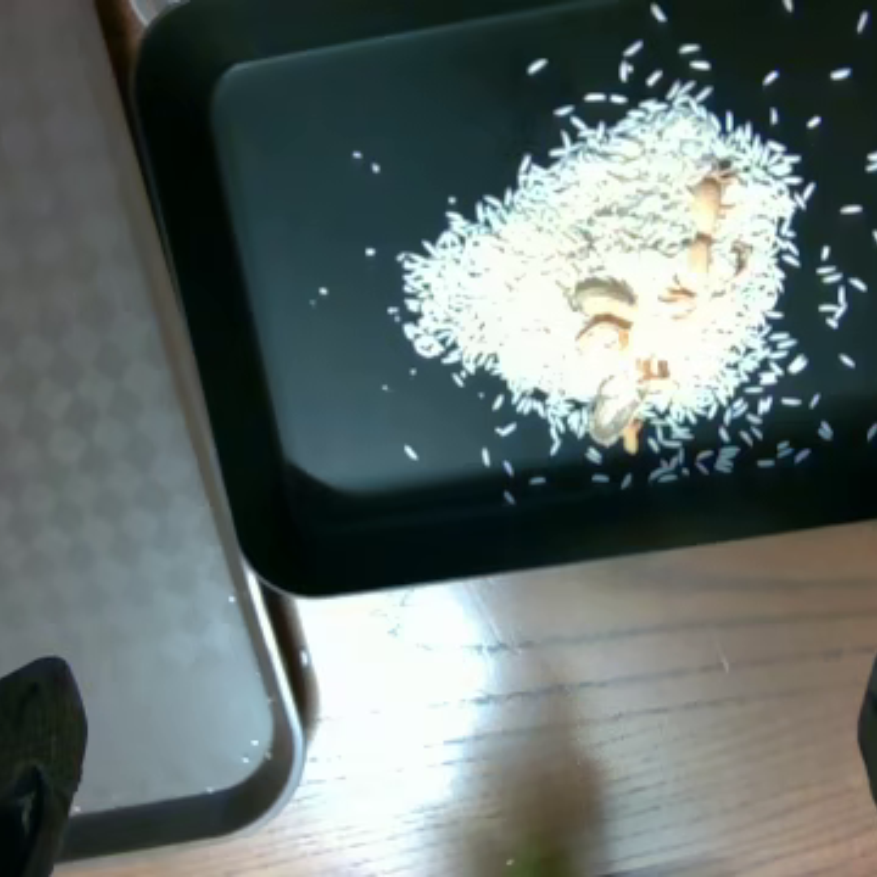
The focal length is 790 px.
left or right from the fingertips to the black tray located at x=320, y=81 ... left
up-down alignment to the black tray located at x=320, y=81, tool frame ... 2.7 inches up
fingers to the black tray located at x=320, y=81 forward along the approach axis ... 8.5 inches
